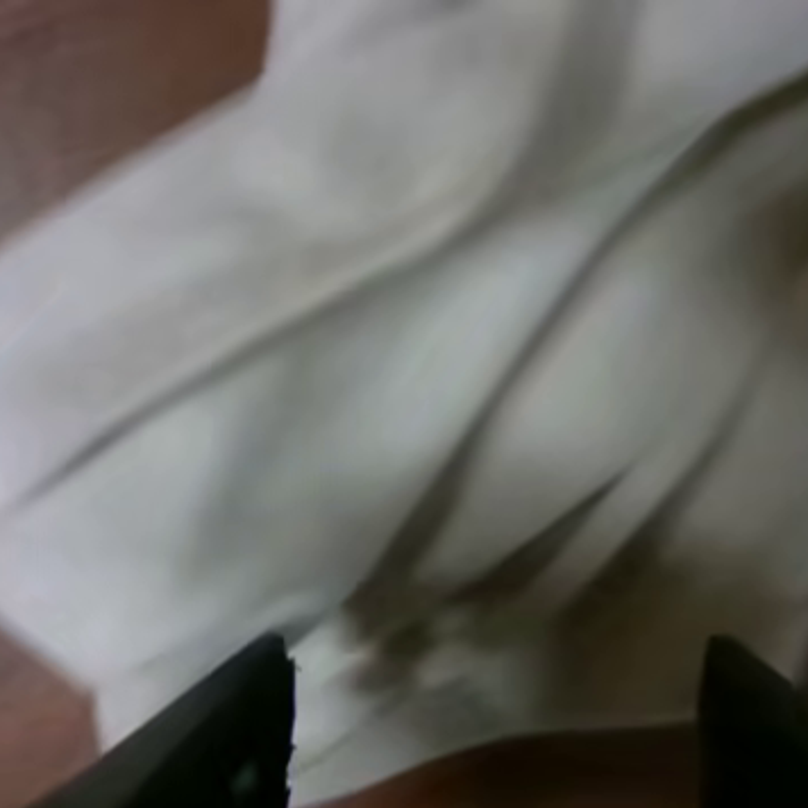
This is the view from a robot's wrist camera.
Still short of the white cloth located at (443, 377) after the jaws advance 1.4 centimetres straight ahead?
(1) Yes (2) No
(1)

